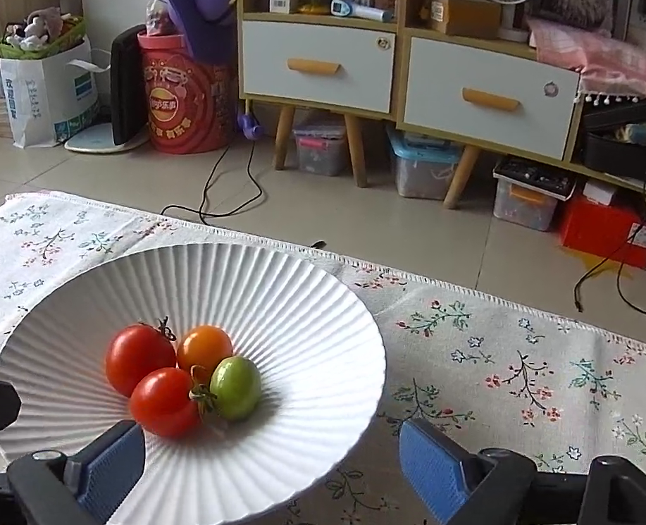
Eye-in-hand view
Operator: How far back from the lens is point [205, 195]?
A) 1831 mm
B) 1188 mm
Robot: B
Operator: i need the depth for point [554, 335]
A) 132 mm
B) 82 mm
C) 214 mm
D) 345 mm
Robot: D
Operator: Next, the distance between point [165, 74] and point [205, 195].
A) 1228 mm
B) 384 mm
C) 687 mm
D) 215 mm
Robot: B
